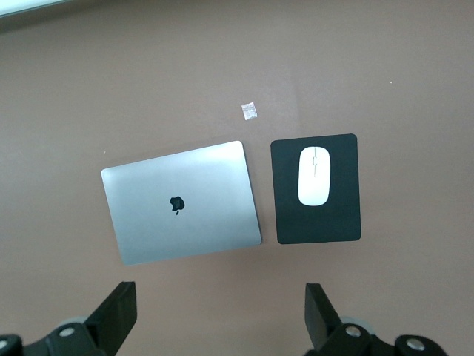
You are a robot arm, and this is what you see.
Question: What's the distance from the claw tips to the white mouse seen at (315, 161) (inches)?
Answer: 16.8 in.

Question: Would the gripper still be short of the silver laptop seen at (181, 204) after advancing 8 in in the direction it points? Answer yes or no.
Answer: Yes.

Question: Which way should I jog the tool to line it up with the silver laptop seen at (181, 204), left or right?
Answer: Left.

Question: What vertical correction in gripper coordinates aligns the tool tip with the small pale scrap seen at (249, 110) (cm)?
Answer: 16.3 cm up.

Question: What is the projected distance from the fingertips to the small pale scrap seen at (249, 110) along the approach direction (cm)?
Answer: 40.9 cm.

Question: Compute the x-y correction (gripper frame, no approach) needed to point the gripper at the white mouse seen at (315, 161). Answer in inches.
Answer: 6.1 in right, then 2.6 in up.

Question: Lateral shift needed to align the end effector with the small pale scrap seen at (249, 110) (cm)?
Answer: 2.9 cm right.

